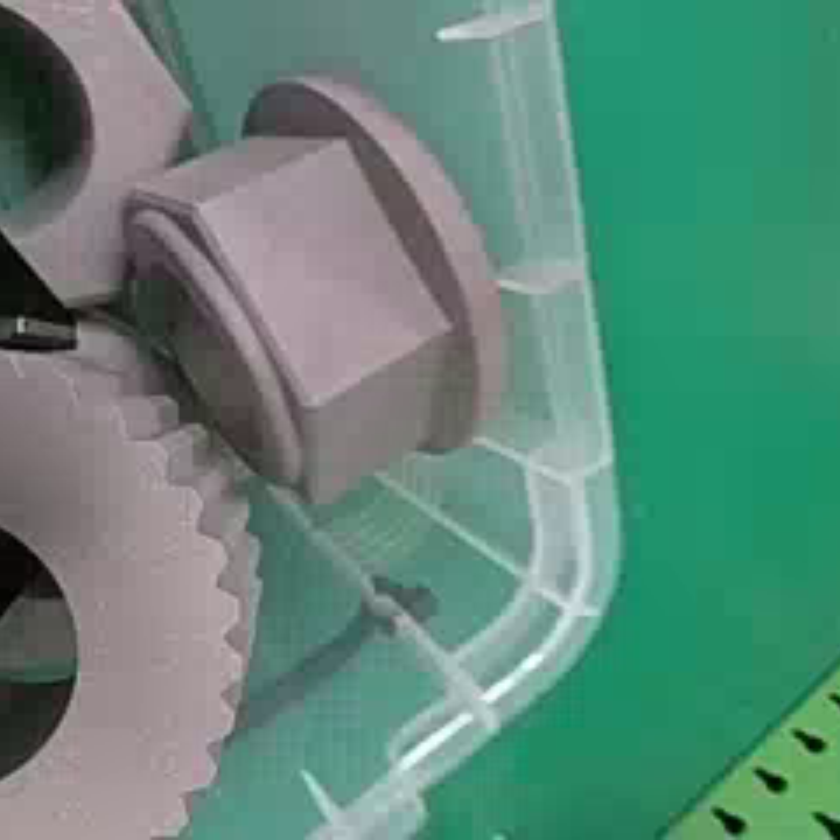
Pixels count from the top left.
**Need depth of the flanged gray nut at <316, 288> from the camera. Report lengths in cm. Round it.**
15

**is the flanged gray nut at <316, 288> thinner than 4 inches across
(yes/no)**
Yes.

